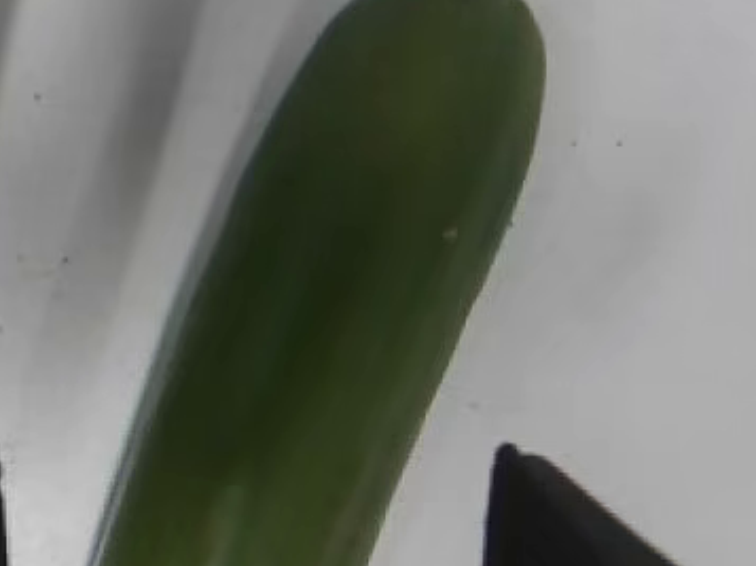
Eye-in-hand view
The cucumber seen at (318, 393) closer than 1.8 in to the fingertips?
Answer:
yes
